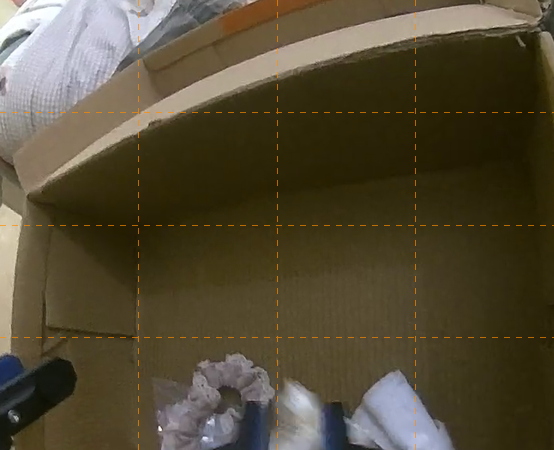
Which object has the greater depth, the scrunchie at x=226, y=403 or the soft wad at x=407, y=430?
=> the scrunchie
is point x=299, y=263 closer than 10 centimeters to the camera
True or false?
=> false
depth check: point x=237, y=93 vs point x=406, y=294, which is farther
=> point x=406, y=294
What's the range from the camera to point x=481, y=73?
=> ~13.2 centimeters
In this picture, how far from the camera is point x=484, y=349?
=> ~17.4 centimeters
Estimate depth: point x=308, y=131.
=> ~18.3 centimeters
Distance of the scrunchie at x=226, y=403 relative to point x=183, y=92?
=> ~18.9 centimeters
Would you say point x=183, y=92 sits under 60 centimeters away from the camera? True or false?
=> true
